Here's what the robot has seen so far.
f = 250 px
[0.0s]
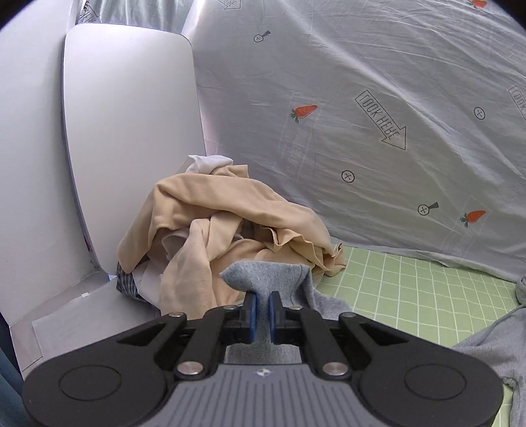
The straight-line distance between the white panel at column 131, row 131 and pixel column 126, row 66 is 16.6 cm.
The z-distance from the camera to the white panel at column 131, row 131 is 44.7 cm.
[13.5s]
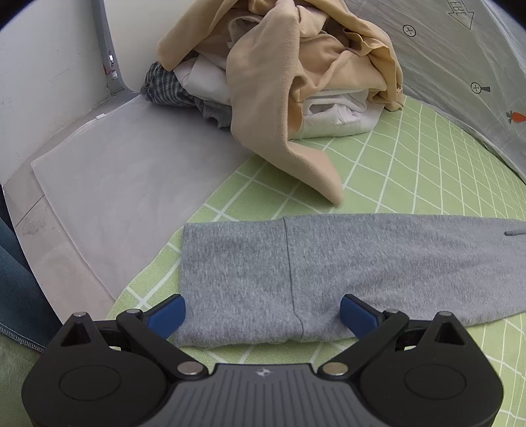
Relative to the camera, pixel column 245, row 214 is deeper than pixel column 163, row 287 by 4.0 cm.
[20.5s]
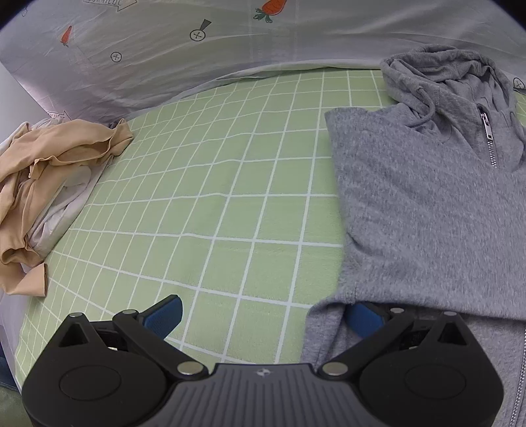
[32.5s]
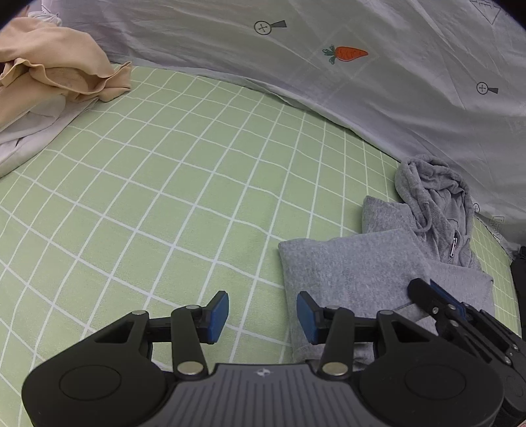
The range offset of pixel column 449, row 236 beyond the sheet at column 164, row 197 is 5.0 cm.
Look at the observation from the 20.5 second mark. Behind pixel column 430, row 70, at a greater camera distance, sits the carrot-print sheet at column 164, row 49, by 11.0 cm.
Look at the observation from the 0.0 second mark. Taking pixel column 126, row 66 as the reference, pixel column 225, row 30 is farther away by 11.9 cm.
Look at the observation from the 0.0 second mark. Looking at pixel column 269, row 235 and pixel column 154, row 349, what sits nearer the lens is pixel column 154, row 349.
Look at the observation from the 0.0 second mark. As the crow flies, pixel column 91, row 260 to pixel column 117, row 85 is 39.7 cm.
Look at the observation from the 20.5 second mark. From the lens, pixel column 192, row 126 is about 34.1 cm away.
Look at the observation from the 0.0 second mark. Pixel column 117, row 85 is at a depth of 38.1 cm.
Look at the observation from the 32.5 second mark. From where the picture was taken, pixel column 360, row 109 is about 38.0 cm away.
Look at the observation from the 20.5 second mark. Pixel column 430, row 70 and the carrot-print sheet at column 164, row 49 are 45.6 cm apart.
